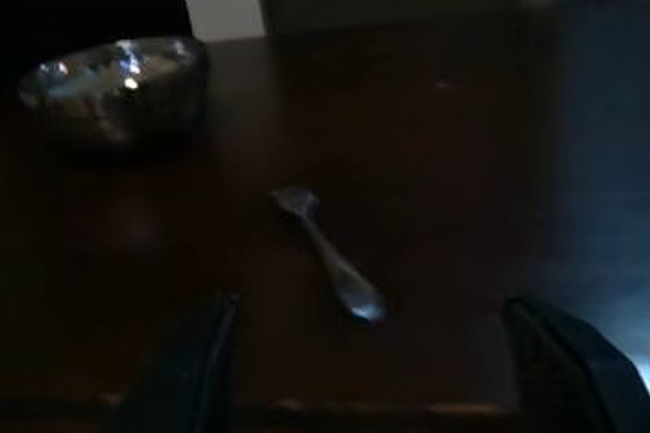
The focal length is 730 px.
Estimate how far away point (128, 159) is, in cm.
61.0
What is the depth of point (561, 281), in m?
0.360
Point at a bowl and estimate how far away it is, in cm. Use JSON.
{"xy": [126, 96], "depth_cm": 56.9}
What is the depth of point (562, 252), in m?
0.383
